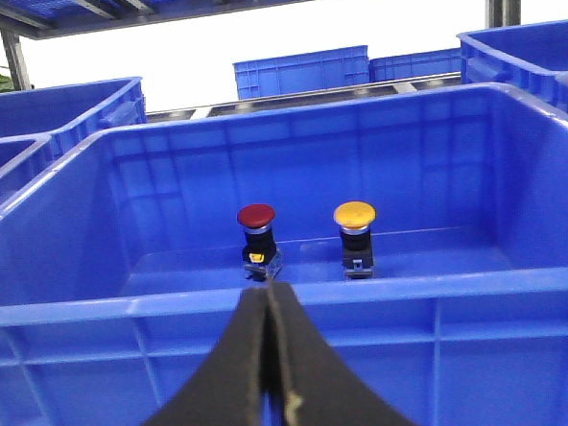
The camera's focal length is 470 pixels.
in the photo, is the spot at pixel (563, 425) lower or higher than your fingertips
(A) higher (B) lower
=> B
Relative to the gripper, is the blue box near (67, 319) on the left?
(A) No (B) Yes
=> B
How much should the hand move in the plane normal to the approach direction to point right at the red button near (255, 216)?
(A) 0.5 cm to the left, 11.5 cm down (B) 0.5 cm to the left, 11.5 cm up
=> A
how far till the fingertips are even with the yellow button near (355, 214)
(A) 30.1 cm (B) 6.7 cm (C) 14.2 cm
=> A
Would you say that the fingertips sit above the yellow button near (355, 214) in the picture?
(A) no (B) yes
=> A
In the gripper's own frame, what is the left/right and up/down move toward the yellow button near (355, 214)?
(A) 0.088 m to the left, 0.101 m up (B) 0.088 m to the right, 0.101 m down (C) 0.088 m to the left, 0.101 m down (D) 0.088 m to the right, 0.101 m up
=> B
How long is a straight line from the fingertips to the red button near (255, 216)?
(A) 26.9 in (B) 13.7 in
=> B
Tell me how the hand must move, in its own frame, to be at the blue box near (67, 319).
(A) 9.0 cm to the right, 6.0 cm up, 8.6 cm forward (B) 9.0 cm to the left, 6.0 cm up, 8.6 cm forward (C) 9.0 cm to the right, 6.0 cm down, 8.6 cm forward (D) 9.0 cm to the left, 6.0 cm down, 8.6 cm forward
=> D
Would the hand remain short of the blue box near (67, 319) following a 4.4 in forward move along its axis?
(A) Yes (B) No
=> B
